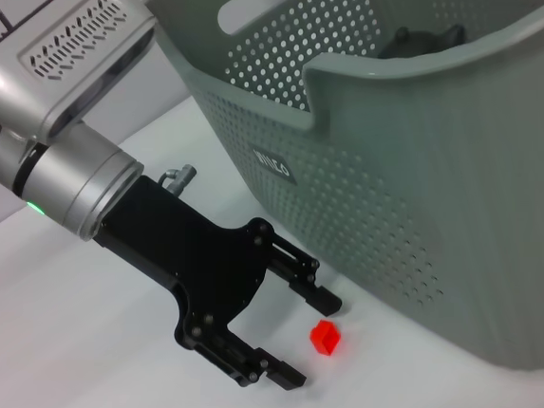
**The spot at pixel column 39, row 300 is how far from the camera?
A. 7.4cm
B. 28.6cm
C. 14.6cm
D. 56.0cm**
D

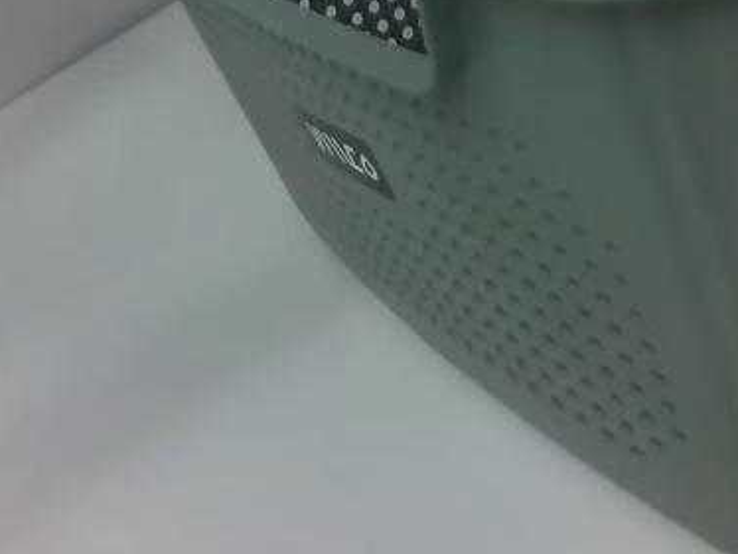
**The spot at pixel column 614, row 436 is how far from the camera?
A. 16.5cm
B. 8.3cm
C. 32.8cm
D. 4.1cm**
C

